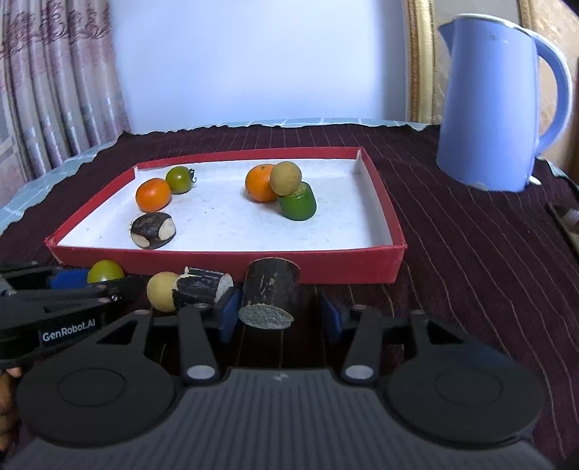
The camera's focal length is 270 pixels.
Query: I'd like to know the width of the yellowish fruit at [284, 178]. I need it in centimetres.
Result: Best guess: 2.9 centimetres.
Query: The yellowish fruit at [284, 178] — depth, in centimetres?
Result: The camera is 22.1 centimetres from the yellowish fruit at [284, 178].
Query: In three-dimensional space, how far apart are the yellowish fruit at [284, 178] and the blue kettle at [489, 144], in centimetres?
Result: I'd say 25.9 centimetres.
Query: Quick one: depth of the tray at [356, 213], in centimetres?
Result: Roughly 24.8 centimetres.
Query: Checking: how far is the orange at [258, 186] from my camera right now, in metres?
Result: Somewhere near 0.262 metres.
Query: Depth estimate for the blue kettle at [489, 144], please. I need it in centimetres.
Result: 24.3 centimetres or so.
